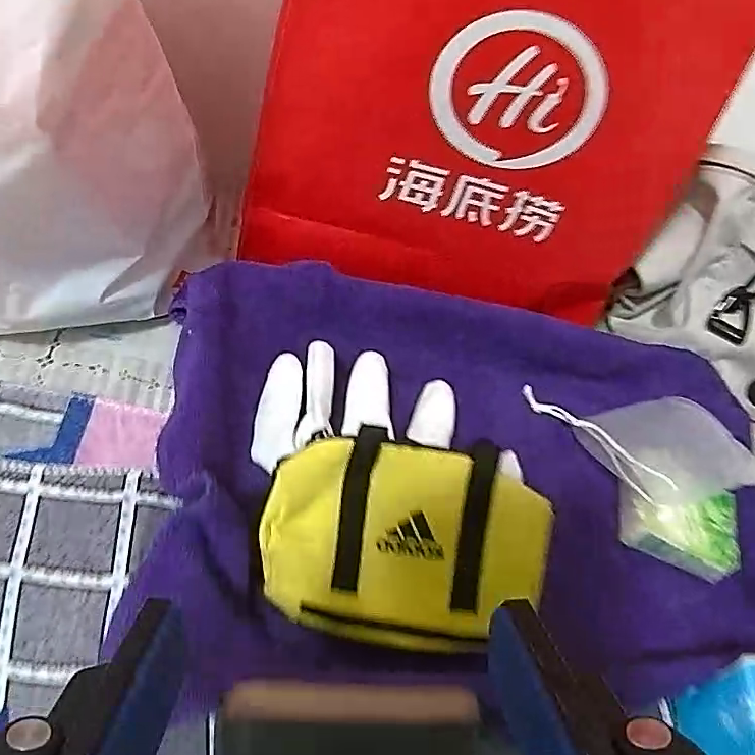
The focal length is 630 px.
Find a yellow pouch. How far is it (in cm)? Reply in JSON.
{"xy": [384, 542], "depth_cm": 24.1}
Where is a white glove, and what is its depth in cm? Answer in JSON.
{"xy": [293, 409], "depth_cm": 28.3}
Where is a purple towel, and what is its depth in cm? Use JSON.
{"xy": [628, 615], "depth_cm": 28.5}
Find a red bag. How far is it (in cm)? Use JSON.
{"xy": [508, 63], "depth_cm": 23.7}
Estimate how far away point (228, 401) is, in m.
0.273
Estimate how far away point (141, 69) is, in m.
0.213
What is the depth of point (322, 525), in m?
0.237
